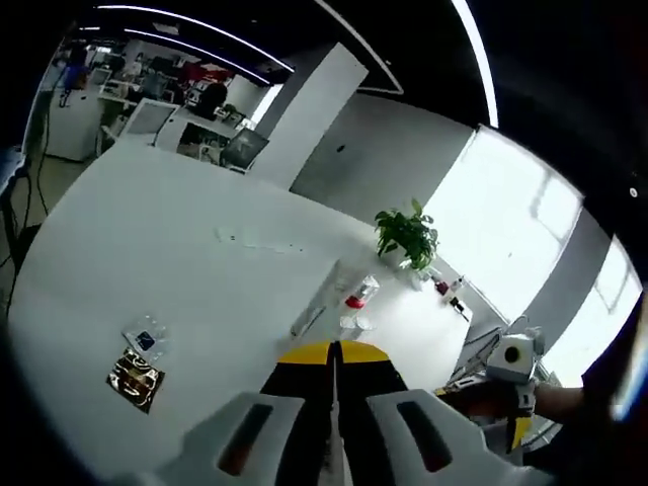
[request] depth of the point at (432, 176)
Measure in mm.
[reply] Roughly 2378 millimeters.
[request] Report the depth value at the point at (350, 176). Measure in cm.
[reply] 314.9 centimeters from the camera.
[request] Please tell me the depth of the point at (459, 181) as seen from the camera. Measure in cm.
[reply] About 220.5 centimeters from the camera.
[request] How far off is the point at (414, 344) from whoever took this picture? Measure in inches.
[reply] The point at (414, 344) sits about 21.9 inches away.
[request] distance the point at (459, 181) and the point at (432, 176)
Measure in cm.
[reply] Close to 35.2 centimeters.
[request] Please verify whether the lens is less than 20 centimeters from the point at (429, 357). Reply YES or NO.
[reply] NO
